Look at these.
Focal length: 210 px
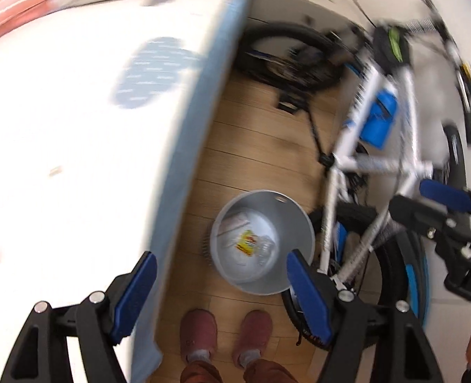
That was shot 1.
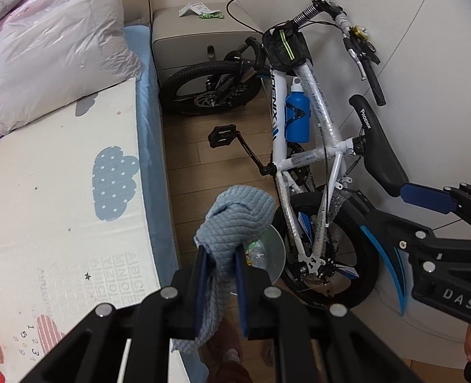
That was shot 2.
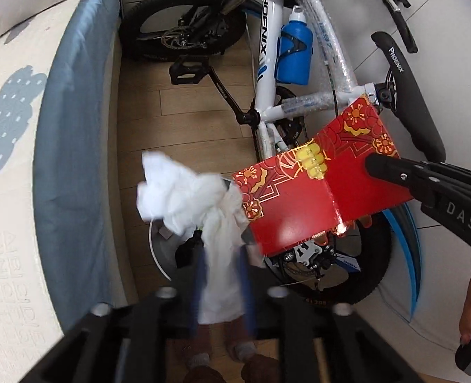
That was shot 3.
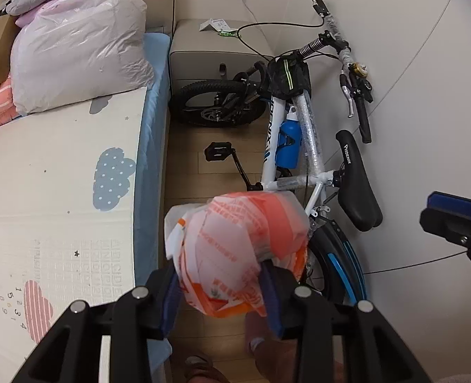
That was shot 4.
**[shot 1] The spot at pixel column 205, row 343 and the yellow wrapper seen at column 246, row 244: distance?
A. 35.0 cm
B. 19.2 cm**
A.

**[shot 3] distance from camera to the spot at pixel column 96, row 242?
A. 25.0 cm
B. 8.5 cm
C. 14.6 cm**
A.

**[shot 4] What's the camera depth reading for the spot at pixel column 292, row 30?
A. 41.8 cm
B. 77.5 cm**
B.

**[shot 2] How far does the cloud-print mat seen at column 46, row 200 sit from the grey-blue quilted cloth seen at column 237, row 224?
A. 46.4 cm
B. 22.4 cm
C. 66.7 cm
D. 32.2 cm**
A.

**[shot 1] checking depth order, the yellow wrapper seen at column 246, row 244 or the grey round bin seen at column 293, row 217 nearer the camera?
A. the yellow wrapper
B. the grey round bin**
B.

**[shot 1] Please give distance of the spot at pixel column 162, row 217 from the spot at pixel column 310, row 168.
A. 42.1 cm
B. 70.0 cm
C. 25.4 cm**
B.

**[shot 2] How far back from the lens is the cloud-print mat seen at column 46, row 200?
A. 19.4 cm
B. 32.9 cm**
B.

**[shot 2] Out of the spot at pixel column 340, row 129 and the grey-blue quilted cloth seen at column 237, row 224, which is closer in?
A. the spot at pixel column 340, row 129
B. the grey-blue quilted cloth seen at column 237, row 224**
B.

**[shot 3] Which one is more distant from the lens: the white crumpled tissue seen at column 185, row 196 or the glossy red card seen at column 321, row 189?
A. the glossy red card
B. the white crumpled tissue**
A.

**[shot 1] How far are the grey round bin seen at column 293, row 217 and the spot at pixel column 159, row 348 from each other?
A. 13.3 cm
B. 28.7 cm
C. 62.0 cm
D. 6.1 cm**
C.

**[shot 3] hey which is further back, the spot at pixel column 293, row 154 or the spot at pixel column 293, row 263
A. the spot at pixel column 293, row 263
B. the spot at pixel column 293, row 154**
A.

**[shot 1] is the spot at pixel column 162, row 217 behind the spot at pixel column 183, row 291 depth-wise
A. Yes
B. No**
B.

